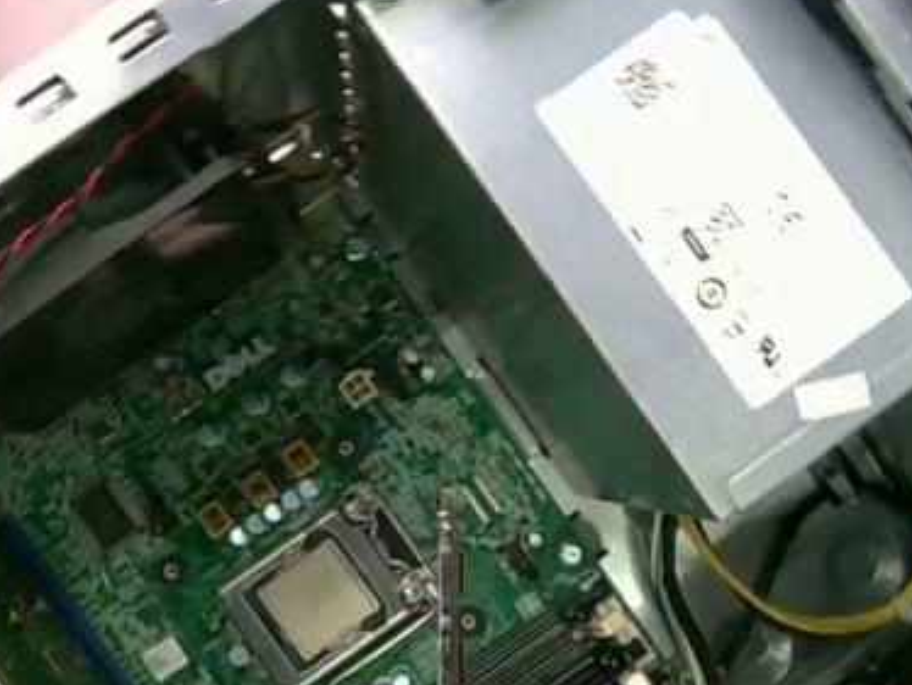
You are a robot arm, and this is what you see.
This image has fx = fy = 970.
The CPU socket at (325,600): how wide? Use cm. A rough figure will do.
5
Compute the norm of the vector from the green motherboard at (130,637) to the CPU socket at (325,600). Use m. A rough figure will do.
0.07
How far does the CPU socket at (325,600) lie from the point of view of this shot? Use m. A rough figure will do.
0.34
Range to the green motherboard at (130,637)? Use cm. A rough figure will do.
34
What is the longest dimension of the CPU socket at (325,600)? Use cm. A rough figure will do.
7
